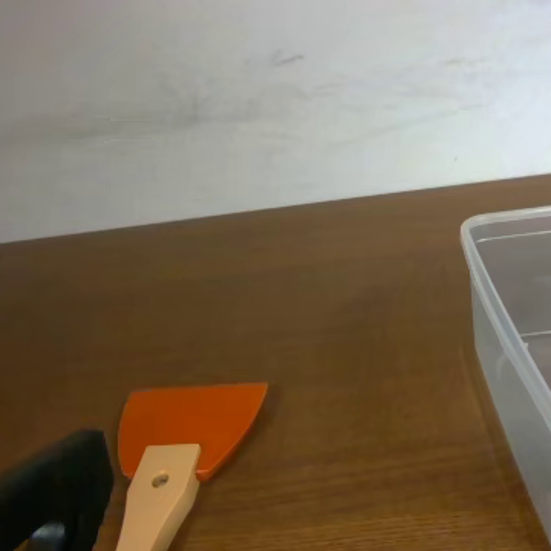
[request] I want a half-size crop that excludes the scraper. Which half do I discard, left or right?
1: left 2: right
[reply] 1
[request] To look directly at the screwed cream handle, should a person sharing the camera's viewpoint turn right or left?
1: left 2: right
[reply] 1
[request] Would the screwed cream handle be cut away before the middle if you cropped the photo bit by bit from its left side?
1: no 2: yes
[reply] 2
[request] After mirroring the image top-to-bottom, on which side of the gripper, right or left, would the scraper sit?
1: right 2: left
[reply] 2
